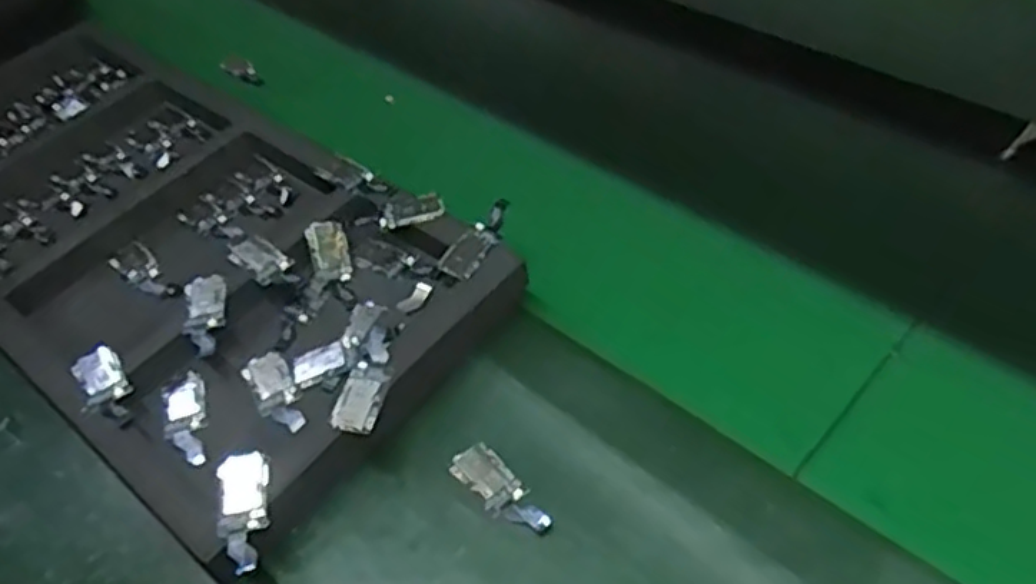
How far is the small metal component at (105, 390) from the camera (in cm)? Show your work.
Edge pixels: (98, 344), (122, 427)
Physical size ~ 4.5 cm
Apparent size = sqrt((122 - 98)**2 + (427 - 344)**2) = 86 px
Focal length ~ 830 px
Depth = focal length * physical size / apparent size = 830 * 4.5 / 86 = 43.4 cm
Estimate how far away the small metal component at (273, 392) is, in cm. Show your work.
Edge pixels: (258, 356), (294, 433)
Physical size ~ 4.6 cm
Apparent size = sqrt((294 - 258)**2 + (433 - 356)**2) = 85 px
Depth = focal length * physical size / apparent size = 830 * 4.6 / 85 = 44.9 cm
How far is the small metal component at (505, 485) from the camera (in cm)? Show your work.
Edge pixels: (463, 450), (543, 535)
Physical size ~ 5.7 cm
Apparent size = sqrt((543 - 463)**2 + (535 - 450)**2) = 117 px
Depth = focal length * physical size / apparent size = 830 * 5.7 / 117 = 40.4 cm
